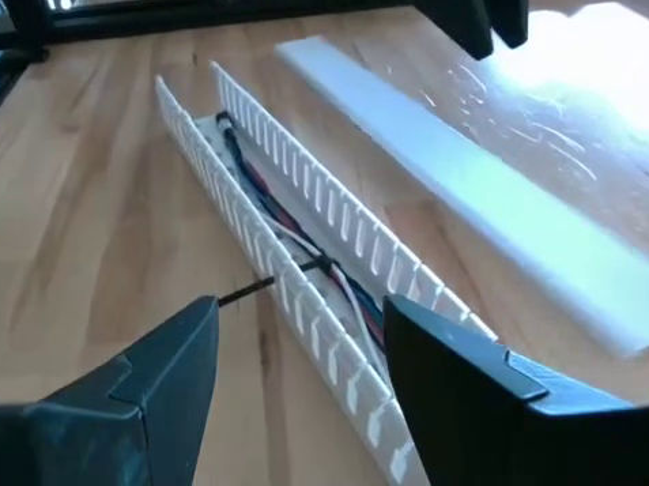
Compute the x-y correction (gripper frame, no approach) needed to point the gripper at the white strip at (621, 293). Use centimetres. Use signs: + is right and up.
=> [17.1, -4.6]
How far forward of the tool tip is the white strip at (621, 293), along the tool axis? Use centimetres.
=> 10.3
